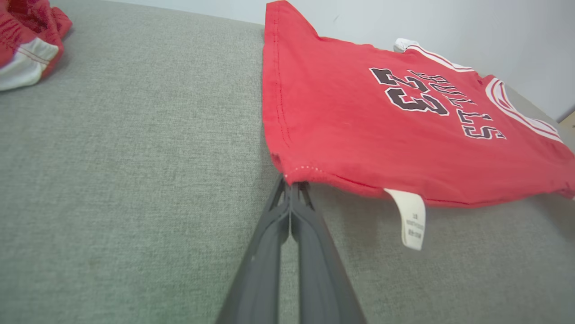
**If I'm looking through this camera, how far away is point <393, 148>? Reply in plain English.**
About 20.0cm.

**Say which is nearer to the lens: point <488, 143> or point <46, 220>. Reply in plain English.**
Point <46, 220>, I think.

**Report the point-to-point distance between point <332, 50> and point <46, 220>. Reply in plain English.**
About 35.0cm apart.

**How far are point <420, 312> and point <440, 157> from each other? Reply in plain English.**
About 14.2cm apart.

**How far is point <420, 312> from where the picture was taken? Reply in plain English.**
13.7cm, roughly.

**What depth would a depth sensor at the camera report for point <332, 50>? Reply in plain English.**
Roughly 31.8cm.

